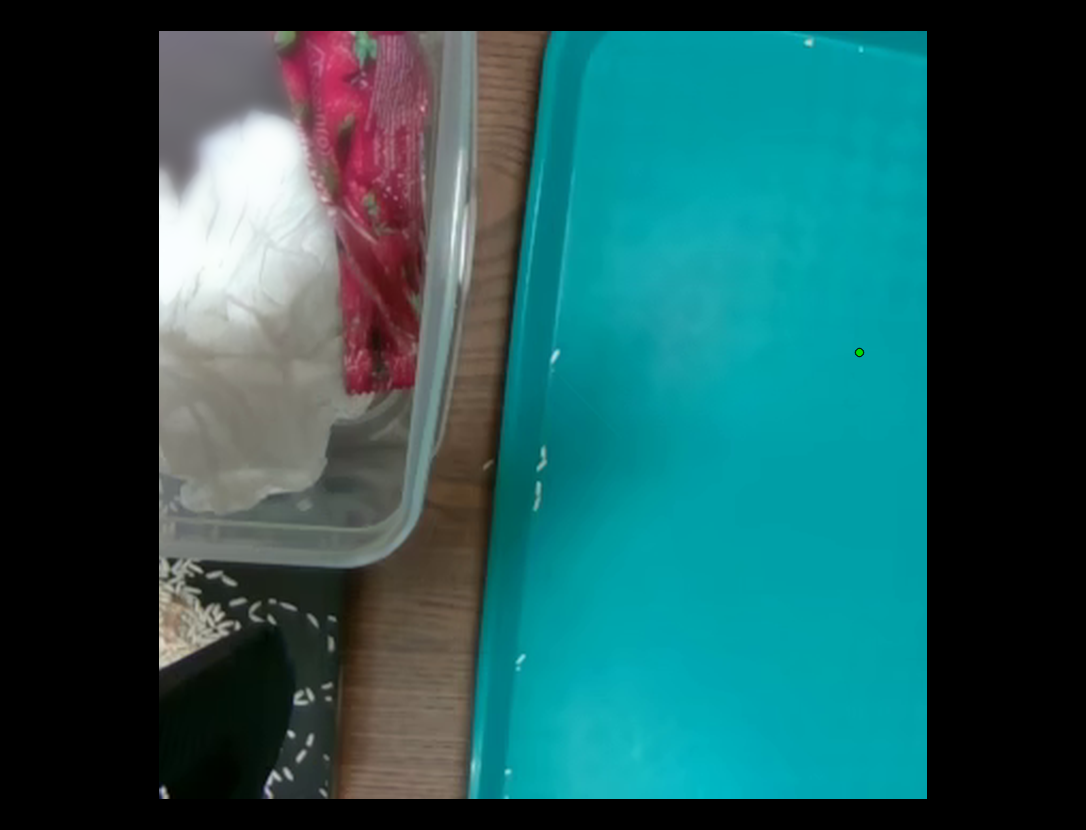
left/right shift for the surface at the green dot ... right 0.102 meters
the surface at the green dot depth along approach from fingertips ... 0.211 meters
